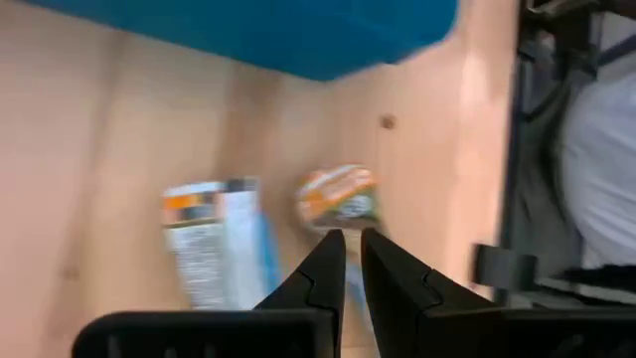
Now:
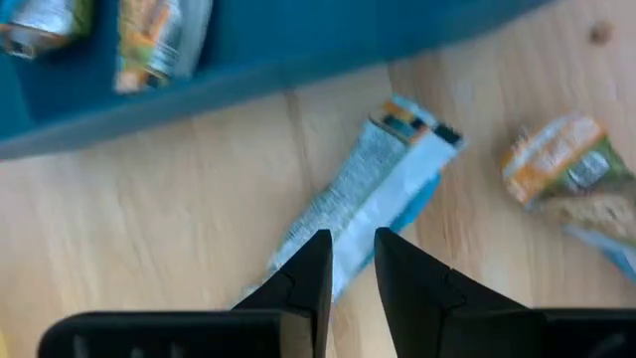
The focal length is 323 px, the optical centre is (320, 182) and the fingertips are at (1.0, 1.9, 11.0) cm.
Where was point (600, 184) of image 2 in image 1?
[361, 219]
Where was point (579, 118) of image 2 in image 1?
[362, 169]
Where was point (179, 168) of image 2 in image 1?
out of view
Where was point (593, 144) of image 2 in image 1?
[365, 189]
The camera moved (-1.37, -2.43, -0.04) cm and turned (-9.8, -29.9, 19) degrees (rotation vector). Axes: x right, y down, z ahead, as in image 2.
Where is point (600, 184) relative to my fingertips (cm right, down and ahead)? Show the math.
Same point in image 1: (361, 219)
Lens distortion: small
Without the rotation = (361, 219) rotated by (9.8, 29.9, -19) degrees = (564, 113)
Parallax in y = 113 - 184 = -71 px
Pixels from centre = 113 - 182 = -69 px
Depth = (focal length * move down - pixels from centre * move ahead) / parallax = (323 * (-2.43) - (-69) * (-0.04)) / (-71) = (-784.89 - 2.76) / (-71) = -787.65 / (-71) = 11.1 cm
Right of the camera ≈ 9.8 cm
Down from the camera ≈ 0.1 cm
From the fingertips = (right, down, depth) - fingertips = (9.8, 0.1, 11.1) - (1.0, 1.9, 11.0) = (8.8, -1.8, 0.1) cm
Would closing now pinch that exact spot? no
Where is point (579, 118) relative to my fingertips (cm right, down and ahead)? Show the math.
Same point in image 1: (362, 169)
Lens distortion: small
Without the rotation = (362, 169) rotated by (9.8, 29.9, -19) degrees = (547, 52)
Parallax in y = 52 - 118 = -66 px
Pixels from centre = 52 - 182 = -130 px
Depth = (focal length * move down - pixels from centre * move ahead) / parallax = (323 * (-2.43) - (-130) * (-0.04)) / (-66) = (-784.89 - 5.2) / (-66) = -790.09 / (-66) = 12.0 cm
Right of the camera ≈ 9.8 cm
Down from the camera ≈ -2.4 cm
From the fingertips = (right, down, depth) - fingertips = (9.8, -2.4, 12.0) - (1.0, 1.9, 11.0) = (8.8, -4.3, 1.0) cm
Would closing now pinch that exact spot? no
